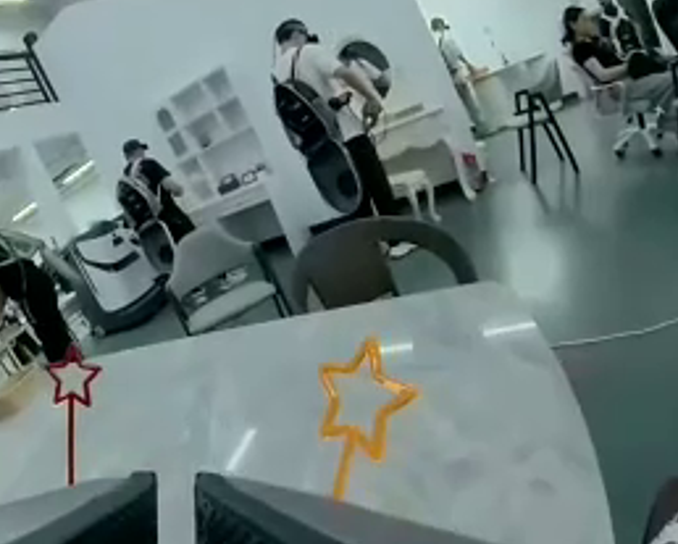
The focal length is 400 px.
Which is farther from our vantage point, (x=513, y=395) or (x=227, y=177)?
(x=227, y=177)

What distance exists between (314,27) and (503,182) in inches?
83.15

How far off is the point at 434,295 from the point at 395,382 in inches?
7.77

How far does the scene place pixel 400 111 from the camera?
3.329 meters

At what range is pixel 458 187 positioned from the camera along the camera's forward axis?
3624 millimetres

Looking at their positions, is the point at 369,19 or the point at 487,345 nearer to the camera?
the point at 487,345

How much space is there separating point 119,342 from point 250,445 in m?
3.379

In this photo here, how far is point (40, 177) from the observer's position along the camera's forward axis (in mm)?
3445

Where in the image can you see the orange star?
[369, 392]

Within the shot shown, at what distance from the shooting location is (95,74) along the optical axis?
11.823ft

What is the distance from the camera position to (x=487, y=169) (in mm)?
3955

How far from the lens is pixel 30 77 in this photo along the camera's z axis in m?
3.552

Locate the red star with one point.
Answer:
(77, 387)

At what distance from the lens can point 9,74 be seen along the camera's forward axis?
329.6 cm

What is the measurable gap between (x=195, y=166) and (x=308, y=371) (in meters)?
3.881

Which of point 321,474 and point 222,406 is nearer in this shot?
point 321,474

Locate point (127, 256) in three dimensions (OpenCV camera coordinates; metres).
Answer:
(-2.062, -0.170, 3.544)

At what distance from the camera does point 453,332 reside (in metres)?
0.501

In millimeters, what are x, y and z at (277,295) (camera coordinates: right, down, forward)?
(-280, 111, 1859)
